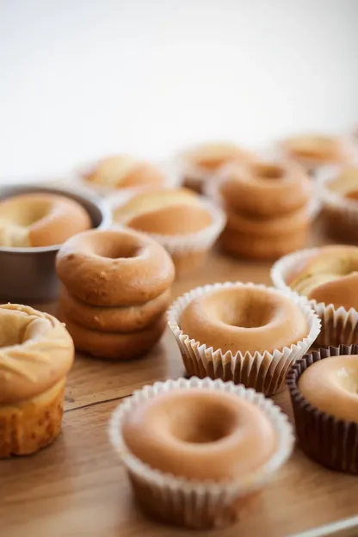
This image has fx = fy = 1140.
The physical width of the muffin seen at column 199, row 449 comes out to 2.7 in.
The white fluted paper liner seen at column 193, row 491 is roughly 2.5 in across.
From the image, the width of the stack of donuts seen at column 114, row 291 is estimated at 2.4 in.
